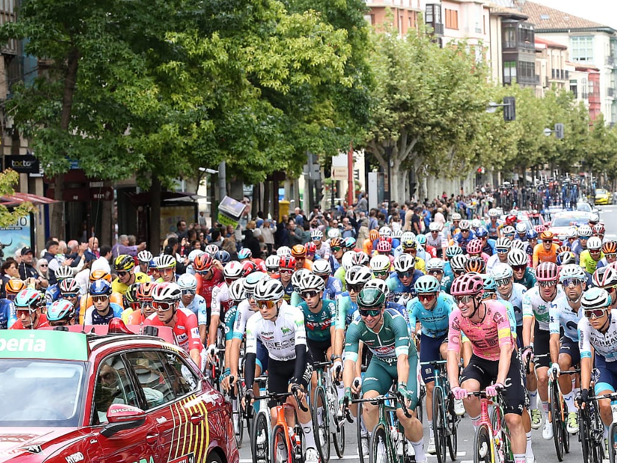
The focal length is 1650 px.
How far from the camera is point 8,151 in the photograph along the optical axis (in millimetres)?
44583

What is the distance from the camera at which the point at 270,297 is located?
1416 centimetres

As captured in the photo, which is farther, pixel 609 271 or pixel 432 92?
pixel 432 92

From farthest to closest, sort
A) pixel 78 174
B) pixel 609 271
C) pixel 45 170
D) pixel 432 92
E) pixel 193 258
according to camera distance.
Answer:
pixel 432 92 > pixel 78 174 > pixel 45 170 > pixel 193 258 > pixel 609 271

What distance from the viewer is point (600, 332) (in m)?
13.4

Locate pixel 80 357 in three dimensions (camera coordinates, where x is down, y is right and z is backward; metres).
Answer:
(0.82, -1.49, -10.81)

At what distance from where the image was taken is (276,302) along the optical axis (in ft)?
47.1

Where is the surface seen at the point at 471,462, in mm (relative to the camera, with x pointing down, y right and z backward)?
(2330, 1643, -16511)

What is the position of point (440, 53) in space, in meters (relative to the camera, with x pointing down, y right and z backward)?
(-8.59, 6.39, -79.84)

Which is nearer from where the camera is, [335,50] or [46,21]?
[46,21]

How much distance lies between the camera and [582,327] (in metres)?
13.2

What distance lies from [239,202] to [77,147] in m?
11.3

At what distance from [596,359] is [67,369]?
16.5 feet

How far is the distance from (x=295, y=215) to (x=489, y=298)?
116 feet

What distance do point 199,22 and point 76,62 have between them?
119 inches

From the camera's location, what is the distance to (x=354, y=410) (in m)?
13.9

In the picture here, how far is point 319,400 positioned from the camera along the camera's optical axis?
16.7m

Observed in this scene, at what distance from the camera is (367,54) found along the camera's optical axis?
63.3m

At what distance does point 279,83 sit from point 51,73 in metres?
6.03

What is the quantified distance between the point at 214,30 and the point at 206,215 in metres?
24.4

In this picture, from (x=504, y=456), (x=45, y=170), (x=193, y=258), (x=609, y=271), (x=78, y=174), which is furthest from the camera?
(x=78, y=174)

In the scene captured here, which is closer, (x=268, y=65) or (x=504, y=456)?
(x=504, y=456)

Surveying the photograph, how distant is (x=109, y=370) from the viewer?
11.0 m
